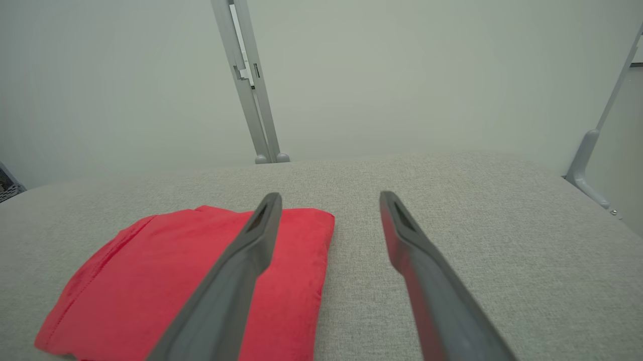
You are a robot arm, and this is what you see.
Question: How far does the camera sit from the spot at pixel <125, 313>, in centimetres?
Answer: 19.5 cm

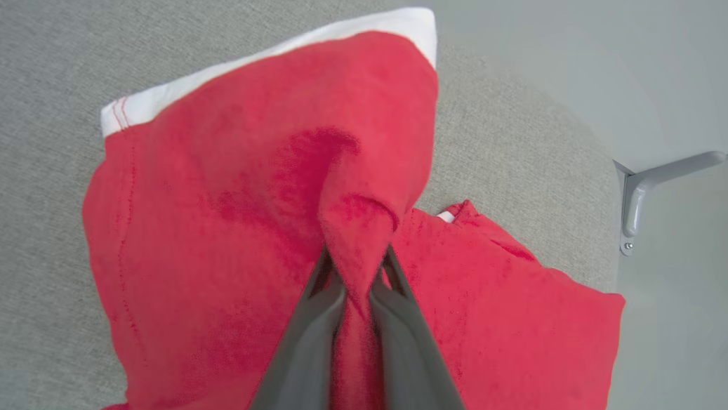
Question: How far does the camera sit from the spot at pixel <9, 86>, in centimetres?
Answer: 16.8 cm

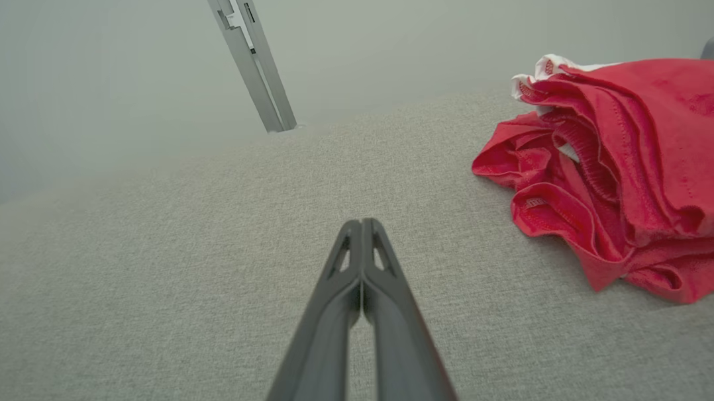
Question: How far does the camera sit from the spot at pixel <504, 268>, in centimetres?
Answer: 20.5 cm

